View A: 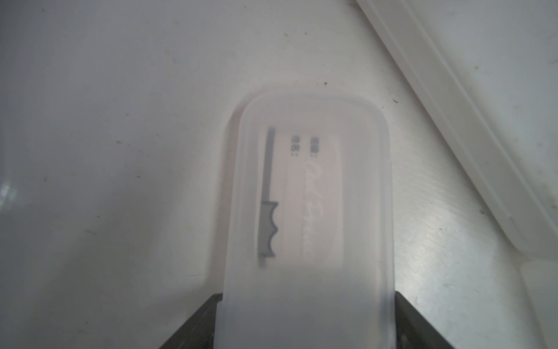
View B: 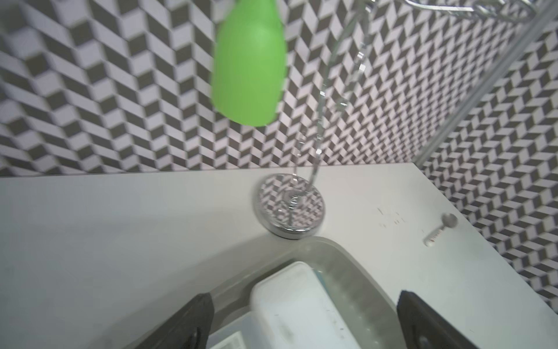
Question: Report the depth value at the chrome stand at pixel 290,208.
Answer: 38 cm

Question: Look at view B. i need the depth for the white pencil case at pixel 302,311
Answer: 24 cm

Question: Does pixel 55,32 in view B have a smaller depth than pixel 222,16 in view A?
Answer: no

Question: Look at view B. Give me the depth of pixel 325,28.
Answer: 34 cm

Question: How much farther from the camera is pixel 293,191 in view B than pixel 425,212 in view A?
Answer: 31 cm

